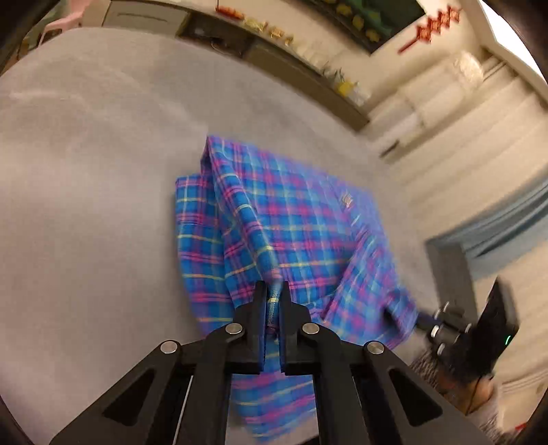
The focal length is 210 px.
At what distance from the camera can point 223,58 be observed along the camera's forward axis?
0.376m

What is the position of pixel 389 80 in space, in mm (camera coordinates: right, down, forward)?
(1150, -1476, 1416)

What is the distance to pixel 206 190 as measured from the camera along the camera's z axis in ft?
0.576

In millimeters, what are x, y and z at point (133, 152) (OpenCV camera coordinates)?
(-144, -83, 177)

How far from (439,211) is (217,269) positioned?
1.942 metres

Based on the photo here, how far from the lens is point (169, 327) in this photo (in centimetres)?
14.4

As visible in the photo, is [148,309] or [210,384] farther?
[148,309]

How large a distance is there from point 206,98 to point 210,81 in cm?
6.7

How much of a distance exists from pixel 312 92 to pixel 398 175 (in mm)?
1120

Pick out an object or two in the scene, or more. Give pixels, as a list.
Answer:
- grey marble table (86, 205)

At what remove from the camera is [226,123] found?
277 millimetres

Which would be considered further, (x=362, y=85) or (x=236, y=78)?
(x=362, y=85)

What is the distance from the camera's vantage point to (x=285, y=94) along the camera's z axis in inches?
17.94

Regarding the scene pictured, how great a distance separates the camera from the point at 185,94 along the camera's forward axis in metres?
0.254

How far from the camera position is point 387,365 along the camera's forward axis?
5.2 cm

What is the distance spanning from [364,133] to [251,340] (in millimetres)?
2109

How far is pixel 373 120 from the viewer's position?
162.0 centimetres

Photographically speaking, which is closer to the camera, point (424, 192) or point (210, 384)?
point (210, 384)
